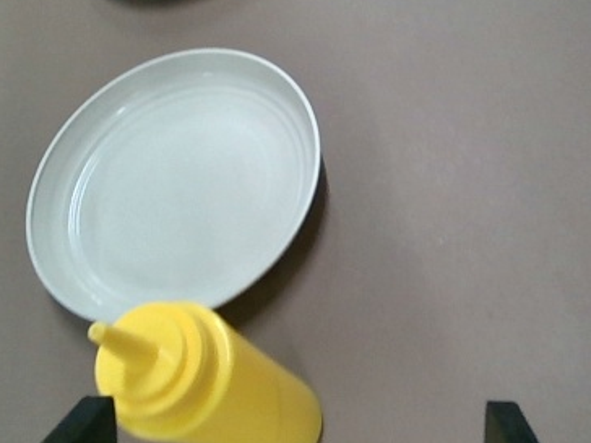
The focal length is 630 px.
If the goal is to get the yellow squeeze bottle at (184,378) nearer the photo's vertical midline, should I tap its right or left side?
Answer:
left
Someone who gets it right says the yellow squeeze bottle at (184,378) is on which side of the gripper in the camera view, right or left?
Answer:
left
